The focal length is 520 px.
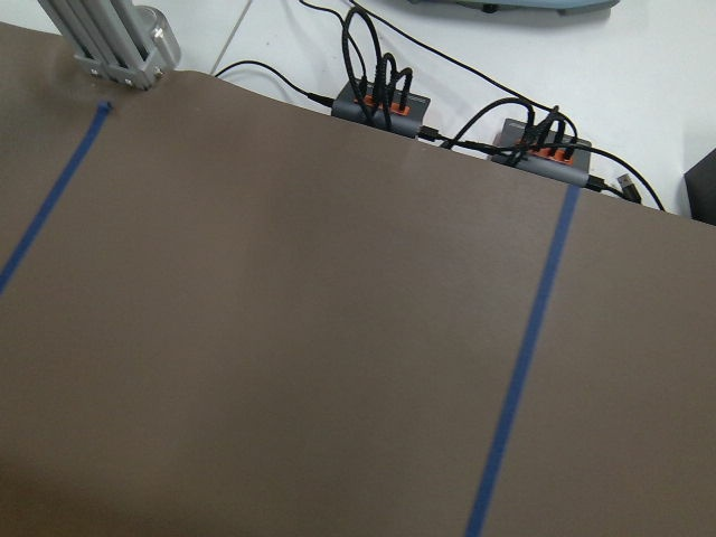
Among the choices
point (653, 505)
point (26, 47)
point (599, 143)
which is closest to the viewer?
point (653, 505)

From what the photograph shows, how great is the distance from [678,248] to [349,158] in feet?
0.897

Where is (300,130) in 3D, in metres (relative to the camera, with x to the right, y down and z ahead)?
(-0.050, -0.117, 0.444)

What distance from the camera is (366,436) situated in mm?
364

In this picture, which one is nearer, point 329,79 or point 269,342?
point 269,342

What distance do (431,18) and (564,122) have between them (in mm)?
222

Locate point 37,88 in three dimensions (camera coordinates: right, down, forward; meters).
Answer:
(-0.287, -0.159, 0.460)

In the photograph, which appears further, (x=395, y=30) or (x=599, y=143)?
(x=395, y=30)

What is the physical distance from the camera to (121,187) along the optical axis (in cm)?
42.7

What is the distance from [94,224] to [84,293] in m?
0.058

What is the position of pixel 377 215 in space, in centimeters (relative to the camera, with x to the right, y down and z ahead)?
(1.6, -4.2, 41.8)

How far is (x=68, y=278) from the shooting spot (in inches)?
15.87

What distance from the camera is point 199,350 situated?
1.260 feet

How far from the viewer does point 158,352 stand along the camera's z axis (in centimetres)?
38.4

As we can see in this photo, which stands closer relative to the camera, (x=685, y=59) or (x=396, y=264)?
(x=396, y=264)

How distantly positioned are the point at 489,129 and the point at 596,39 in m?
0.186

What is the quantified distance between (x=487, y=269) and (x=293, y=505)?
222mm

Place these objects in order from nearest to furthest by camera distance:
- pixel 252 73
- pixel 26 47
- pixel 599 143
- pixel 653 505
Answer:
pixel 653 505 < pixel 26 47 < pixel 599 143 < pixel 252 73

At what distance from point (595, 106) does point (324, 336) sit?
41.0 cm

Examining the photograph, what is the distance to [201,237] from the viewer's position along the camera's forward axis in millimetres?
413

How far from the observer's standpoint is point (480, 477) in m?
0.355

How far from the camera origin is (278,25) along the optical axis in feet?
2.004

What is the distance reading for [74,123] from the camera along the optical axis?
1.469 feet
